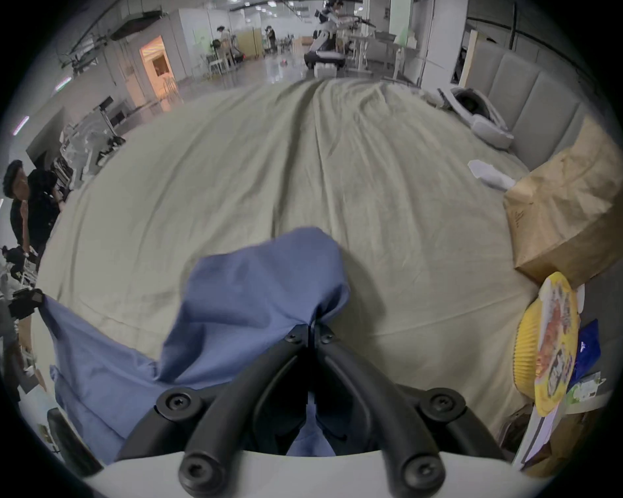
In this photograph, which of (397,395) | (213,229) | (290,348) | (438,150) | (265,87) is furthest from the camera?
(265,87)

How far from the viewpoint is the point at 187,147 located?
280 millimetres

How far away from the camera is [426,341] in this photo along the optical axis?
133 mm

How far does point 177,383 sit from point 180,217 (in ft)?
0.625

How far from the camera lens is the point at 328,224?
187mm

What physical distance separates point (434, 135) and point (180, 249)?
46.6 centimetres

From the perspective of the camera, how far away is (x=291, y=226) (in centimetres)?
18.7

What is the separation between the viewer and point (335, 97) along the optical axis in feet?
1.149

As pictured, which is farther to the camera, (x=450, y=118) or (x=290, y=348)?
(x=450, y=118)

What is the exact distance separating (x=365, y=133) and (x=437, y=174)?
13.2cm

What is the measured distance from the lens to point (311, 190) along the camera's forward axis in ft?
0.678

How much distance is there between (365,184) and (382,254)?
92 mm

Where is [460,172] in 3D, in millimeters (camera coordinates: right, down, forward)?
(244, -126, 227)

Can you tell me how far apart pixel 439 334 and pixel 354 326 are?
0.278 ft

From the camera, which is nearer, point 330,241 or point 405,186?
point 330,241

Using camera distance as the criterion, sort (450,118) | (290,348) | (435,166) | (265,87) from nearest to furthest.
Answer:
(290,348) < (435,166) < (450,118) < (265,87)

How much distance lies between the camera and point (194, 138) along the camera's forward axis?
0.294m

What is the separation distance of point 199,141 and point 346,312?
0.384 metres

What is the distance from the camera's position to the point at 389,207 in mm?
195

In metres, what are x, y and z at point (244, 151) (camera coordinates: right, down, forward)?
(-0.102, -0.150, 0.250)

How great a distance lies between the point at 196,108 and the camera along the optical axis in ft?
1.329

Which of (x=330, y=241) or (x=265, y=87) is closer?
(x=330, y=241)

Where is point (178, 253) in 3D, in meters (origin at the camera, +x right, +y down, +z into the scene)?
(-0.149, 0.005, 0.177)
